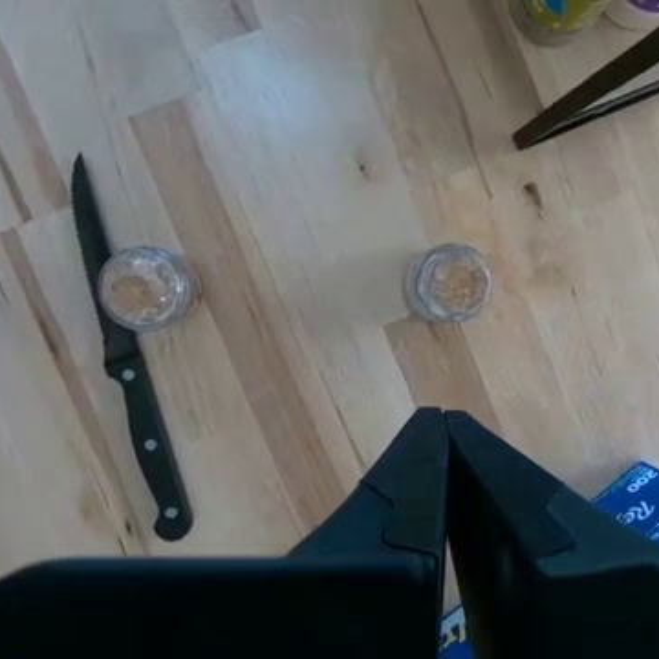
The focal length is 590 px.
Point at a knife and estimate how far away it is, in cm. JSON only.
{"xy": [130, 367], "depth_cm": 31.9}
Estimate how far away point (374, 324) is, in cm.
34.4
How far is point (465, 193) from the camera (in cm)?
34.8
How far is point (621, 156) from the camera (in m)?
0.36
